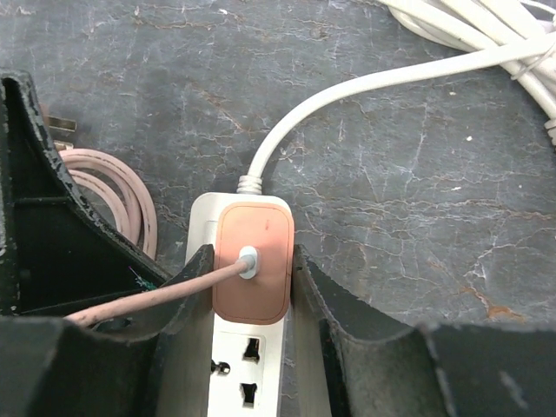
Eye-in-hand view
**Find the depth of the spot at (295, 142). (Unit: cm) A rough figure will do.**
Close to 21 cm.

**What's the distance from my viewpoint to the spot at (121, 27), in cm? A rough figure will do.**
About 24 cm.

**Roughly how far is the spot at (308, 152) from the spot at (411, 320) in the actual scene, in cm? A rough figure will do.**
Close to 10 cm.

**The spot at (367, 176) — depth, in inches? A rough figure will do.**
Around 8 in.

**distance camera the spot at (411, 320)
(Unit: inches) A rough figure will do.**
7 in from the camera.

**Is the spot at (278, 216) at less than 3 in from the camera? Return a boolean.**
false

